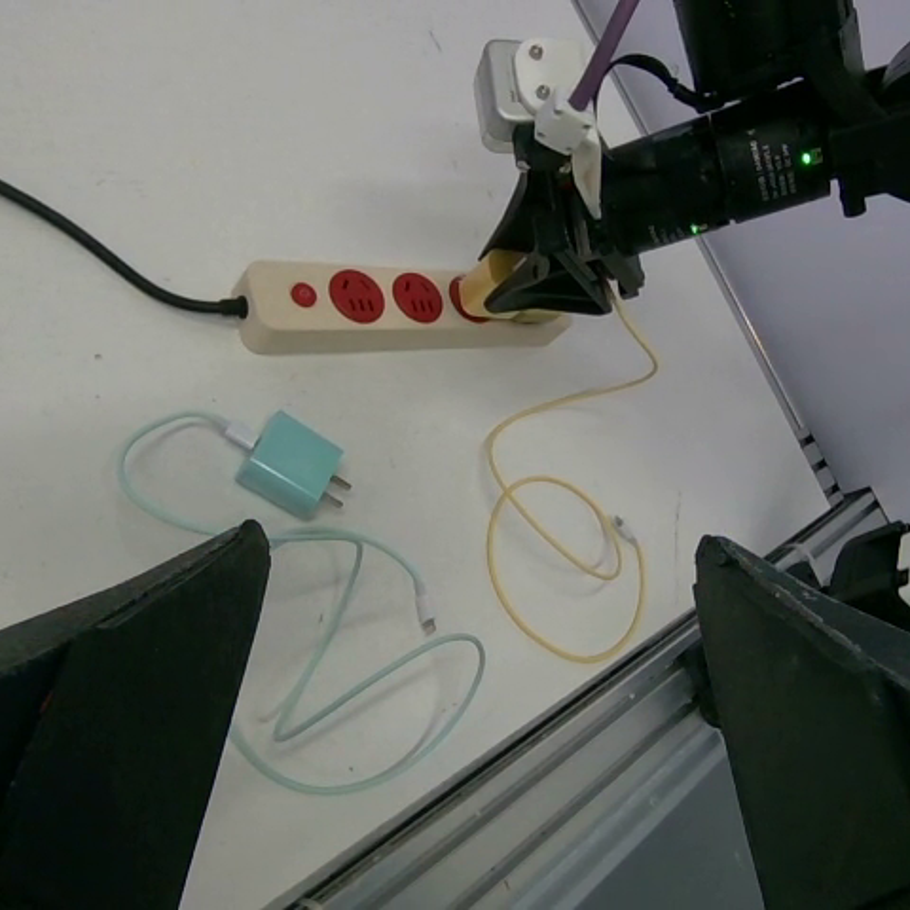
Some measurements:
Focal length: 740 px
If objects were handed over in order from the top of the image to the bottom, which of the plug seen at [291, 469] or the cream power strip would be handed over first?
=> the cream power strip
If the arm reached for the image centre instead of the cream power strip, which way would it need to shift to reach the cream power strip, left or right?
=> left
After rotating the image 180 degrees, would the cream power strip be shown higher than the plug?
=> no
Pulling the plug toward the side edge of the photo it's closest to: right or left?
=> left
